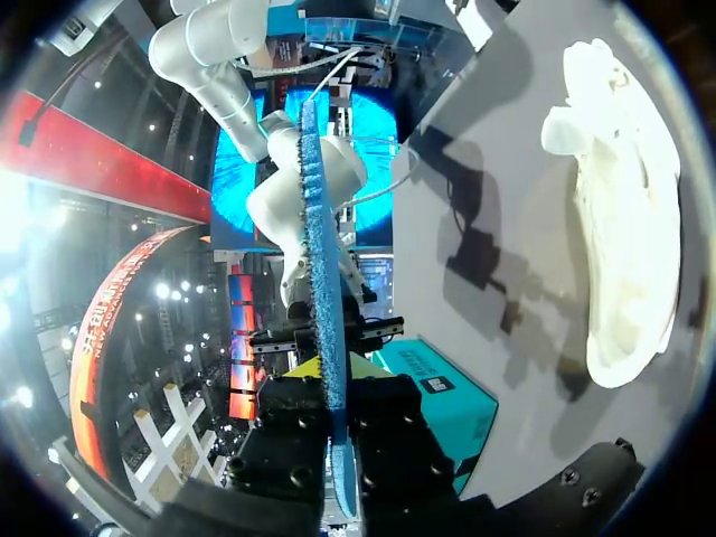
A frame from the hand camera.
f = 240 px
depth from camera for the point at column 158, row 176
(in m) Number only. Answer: 2.80
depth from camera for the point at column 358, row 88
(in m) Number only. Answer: 2.12
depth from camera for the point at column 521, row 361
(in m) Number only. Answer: 0.25
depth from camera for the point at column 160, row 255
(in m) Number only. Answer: 3.61
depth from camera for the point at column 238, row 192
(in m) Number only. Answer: 2.11
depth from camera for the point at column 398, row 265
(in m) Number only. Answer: 0.84
